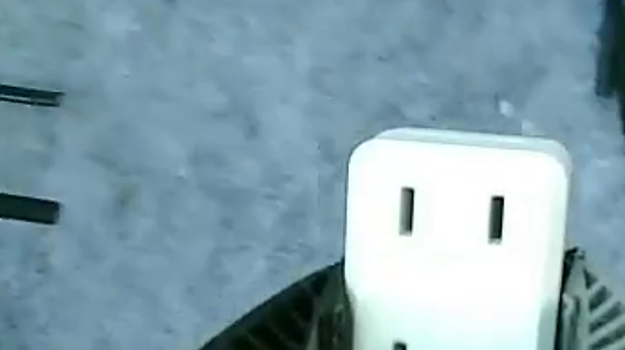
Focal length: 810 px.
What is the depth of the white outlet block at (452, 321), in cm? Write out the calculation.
Actual size ≈ 3.0 cm
Opposite edges: (354, 314), (554, 329)
Size in pixels = √((554 − 354)² + (329 − 314)²) = 201 px
Distance = focal length × actual size / size in pixels = 810 × 3.0 / 201 = 12.1 cm
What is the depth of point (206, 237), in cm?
22.5
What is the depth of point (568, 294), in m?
0.122
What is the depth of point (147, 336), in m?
0.238
